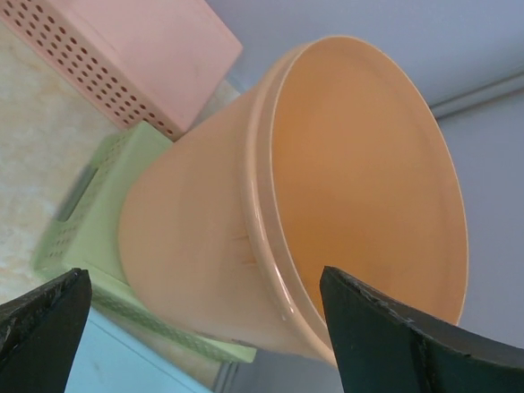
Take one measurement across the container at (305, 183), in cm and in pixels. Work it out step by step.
Actual size ≈ 30.6 cm
Opposite edges: (125, 273), (450, 159)
Apparent size = √((450 - 125)² + (273 - 159)²) = 344 px
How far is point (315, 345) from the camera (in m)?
0.212
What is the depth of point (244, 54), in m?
0.639
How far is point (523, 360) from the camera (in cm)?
6.1
